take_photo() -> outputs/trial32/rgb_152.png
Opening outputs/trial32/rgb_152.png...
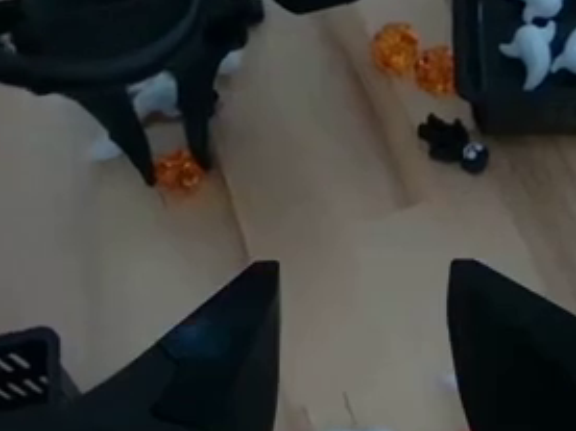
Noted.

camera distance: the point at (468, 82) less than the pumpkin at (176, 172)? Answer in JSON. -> {"estimate": true}
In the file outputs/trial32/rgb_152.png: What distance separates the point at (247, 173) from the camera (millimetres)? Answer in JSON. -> {"estimate_mm": 325}
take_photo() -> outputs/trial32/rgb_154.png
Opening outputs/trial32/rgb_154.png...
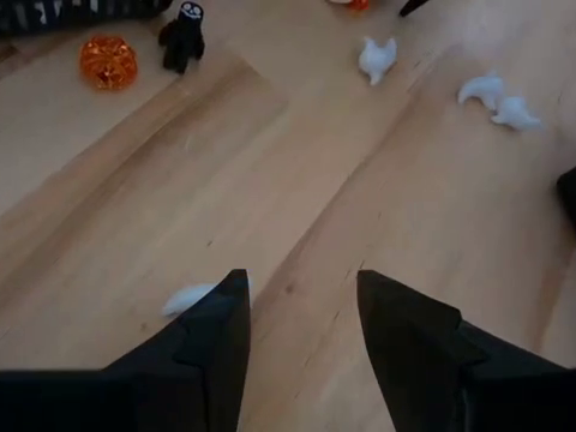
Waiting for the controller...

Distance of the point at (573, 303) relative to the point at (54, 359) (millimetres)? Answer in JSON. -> {"estimate_mm": 269}
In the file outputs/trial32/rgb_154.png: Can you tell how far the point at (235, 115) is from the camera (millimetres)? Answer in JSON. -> {"estimate_mm": 187}
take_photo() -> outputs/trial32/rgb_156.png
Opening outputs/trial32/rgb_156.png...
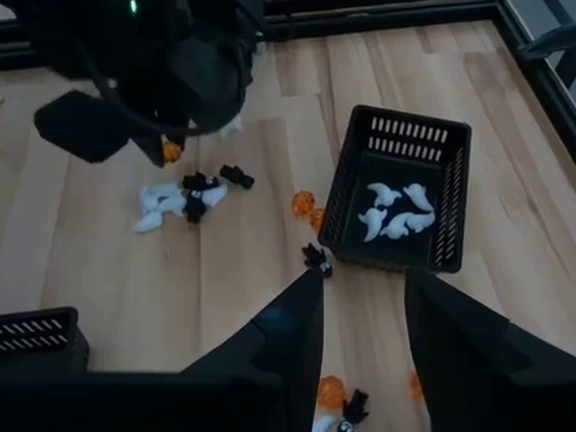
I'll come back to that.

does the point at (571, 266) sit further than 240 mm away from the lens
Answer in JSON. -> {"estimate": true}
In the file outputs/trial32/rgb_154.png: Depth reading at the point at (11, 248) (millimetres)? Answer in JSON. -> {"estimate_mm": 135}
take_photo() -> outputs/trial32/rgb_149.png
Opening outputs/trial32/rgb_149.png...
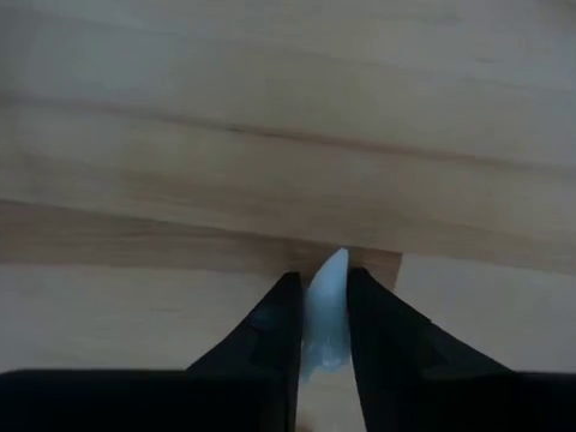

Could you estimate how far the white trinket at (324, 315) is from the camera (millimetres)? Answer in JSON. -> {"estimate_mm": 102}
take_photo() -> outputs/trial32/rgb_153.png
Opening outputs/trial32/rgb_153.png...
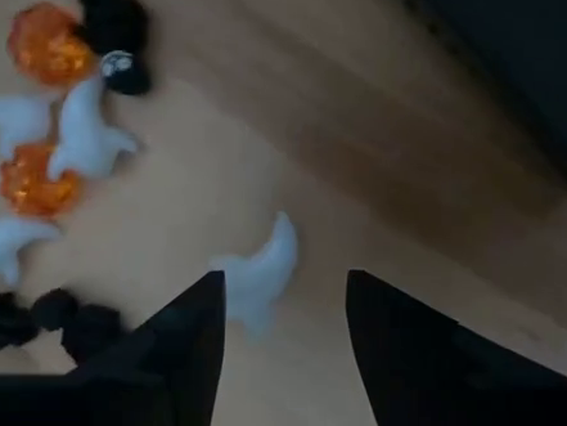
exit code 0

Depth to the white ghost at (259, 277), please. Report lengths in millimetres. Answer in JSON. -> {"estimate_mm": 126}
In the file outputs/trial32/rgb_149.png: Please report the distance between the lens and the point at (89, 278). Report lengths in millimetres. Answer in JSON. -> {"estimate_mm": 113}
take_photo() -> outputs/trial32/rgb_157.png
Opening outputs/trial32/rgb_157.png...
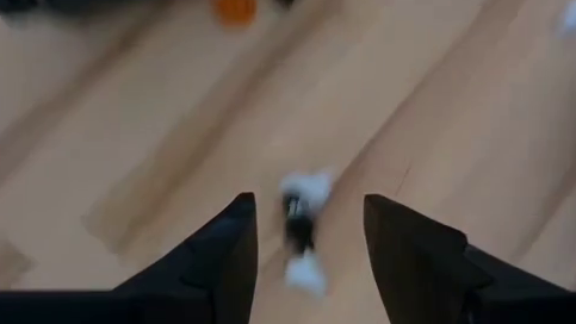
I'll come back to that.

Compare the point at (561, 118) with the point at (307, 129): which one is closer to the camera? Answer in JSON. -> {"estimate": "point at (307, 129)"}
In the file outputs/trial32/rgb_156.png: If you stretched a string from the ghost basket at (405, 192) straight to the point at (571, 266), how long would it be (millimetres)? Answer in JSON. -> {"estimate_mm": 162}
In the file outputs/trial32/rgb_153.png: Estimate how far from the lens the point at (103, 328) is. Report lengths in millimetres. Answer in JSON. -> {"estimate_mm": 131}
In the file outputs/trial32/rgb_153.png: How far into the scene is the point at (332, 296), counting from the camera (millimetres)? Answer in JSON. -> {"estimate_mm": 123}
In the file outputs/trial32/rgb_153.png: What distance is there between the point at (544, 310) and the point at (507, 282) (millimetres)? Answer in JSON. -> {"estimate_mm": 11}
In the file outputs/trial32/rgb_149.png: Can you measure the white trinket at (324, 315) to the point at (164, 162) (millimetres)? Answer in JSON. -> {"estimate_mm": 57}
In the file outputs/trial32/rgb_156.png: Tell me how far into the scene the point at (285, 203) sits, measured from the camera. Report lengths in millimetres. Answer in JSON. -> {"estimate_mm": 419}
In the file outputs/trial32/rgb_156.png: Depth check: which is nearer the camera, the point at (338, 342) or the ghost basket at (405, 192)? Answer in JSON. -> {"estimate": "point at (338, 342)"}
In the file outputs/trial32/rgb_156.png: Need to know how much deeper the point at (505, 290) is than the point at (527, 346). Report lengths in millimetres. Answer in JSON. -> {"estimate_mm": 294}
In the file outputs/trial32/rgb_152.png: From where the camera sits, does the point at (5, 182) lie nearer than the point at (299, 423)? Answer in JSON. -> {"estimate": false}
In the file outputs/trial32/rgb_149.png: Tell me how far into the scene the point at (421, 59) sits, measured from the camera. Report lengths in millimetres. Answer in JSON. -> {"estimate_mm": 88}
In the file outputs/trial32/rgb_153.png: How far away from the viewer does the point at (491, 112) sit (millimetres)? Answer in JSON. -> {"estimate_mm": 112}
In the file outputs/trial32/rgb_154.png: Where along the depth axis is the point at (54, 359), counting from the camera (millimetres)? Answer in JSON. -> {"estimate_mm": 130}
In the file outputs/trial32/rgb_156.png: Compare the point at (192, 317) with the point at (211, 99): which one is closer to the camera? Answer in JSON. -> {"estimate": "point at (211, 99)"}
